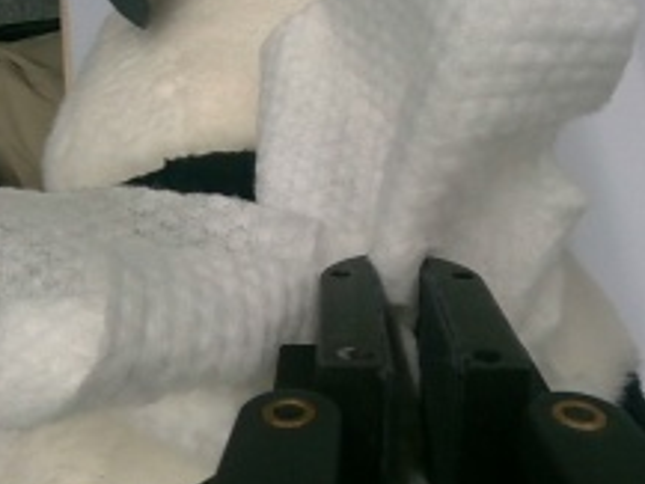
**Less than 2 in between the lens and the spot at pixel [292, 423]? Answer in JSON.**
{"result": false}

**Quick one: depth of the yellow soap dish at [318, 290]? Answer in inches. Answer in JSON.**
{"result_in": null}

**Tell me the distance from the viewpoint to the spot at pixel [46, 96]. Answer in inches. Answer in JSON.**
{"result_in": 15.1}

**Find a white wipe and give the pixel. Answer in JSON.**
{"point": [340, 203]}

